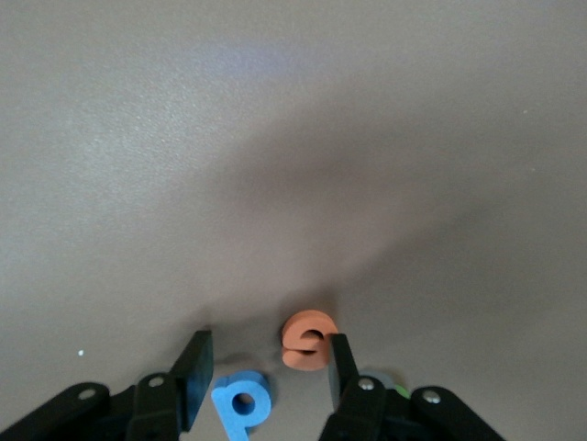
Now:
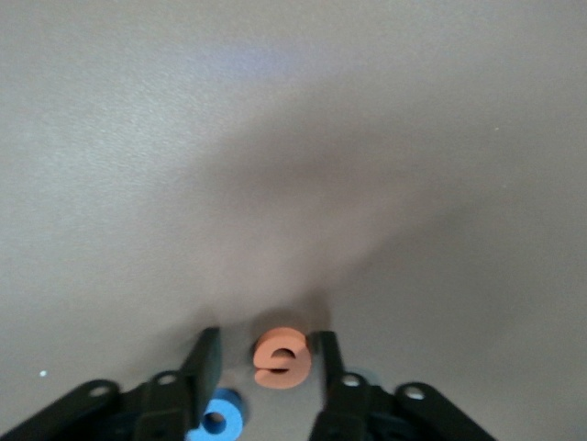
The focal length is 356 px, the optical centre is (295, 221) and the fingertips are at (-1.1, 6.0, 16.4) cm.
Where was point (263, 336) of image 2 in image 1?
[292, 318]
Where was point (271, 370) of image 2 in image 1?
[300, 352]
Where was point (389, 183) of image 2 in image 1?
[400, 183]
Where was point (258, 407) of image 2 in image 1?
[286, 389]
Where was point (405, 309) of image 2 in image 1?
[422, 307]
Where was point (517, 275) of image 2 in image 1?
[533, 274]
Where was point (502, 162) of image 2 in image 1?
[513, 162]
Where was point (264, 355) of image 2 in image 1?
[293, 335]
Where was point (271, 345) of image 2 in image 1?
[300, 326]
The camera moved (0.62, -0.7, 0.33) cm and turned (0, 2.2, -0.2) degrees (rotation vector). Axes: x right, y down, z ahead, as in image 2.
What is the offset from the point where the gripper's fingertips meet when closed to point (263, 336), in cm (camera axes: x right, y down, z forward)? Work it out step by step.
Match in image 1: (292, 318)
Lens distortion: small
With the camera's turn undone = (292, 318) rotated by (0, -2.2, 0.2) degrees = (278, 318)
Parallax in y = 318 - 336 = -18 px
Pixels from centre = 318 - 221 = 97 px
Depth = (focal length × move down - pixels from centre × move ahead) / parallax = (356 × (-0.7) - 97 × 0.33) / (-18) = (-249.2 - 32.01) / (-18) = -281.21 / (-18) = 15.6 cm
Right of the camera = (x - centre x) × depth / focal length = (263 - 295) × 15.6 / 356 = -1.4 cm
Down from the camera = (y - centre y) × depth / focal length = (336 - 221) × 15.6 / 356 = 5.0 cm
Offset = (right, down, depth) - fingertips = (-1.4, 5.0, 15.6) - (-1.1, 6.0, 16.4) = (-0.3, -1.0, -0.8) cm
If I closed now, would that point be between the fingertips? maybe
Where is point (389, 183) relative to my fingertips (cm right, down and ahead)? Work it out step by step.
Match in image 1: (400, 183)
Lens distortion: small
With the camera's turn undone = (400, 183) rotated by (0, -2.2, 0.2) degrees = (385, 184)
Parallax in x = 385 - 389 = -4 px, too small to triangulate
Estimated depth ≈ 14.7 cm
Right of the camera = (x - centre x) × depth / focal length = (389 - 295) × 14.7 / 356 = 3.9 cm
Down from the camera = (y - centre y) × depth / focal length = (183 - 221) × 14.7 / 356 = -1.6 cm
Offset = (right, down, depth) - fingertips = (3.9, -1.6, 14.7) - (-1.1, 6.0, 16.4) = (5.0, -7.6, -1.7) cm
If I closed now, would that point be between the fingertips? no
